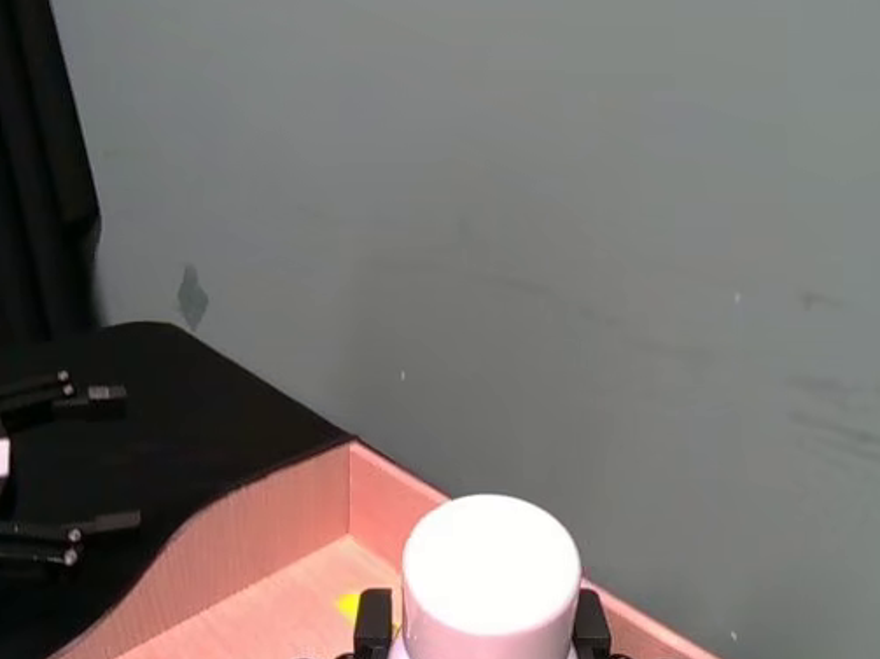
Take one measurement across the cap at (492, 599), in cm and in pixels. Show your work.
Real span ≈ 3.2 cm
Edges: (405, 599), (576, 599)
Apparent span = 576 - 405 = 171 px
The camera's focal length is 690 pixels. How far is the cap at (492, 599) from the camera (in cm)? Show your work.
Distance from the camera = focal length * real span / apparent span = 690 * 3.2 / 171 = 12.9 cm
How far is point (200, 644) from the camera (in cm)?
28.6
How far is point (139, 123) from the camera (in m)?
0.735
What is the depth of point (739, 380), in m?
0.359
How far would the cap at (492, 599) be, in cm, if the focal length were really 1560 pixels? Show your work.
Distance from the camera = focal length * real span / apparent span = 1560 * 3.2 / 171 = 29.2 cm
